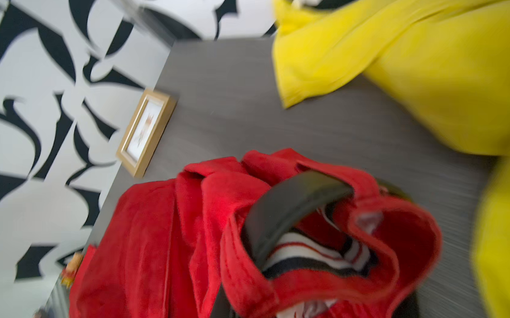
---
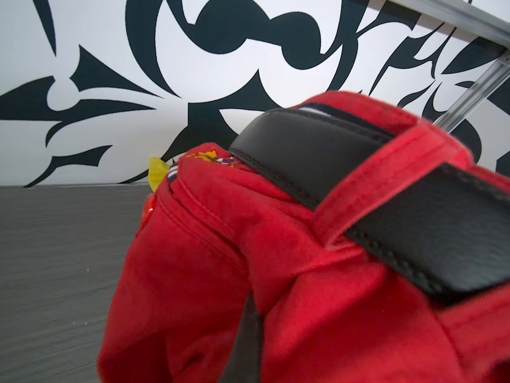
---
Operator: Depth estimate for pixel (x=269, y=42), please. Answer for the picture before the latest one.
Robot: approx. 38.9 cm
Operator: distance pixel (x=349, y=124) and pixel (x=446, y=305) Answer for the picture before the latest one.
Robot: approx. 18.4 cm
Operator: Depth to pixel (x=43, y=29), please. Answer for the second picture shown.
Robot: approx. 26.3 cm
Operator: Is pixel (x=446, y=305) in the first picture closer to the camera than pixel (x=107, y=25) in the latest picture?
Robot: yes
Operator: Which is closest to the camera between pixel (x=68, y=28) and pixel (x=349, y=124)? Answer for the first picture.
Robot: pixel (x=349, y=124)
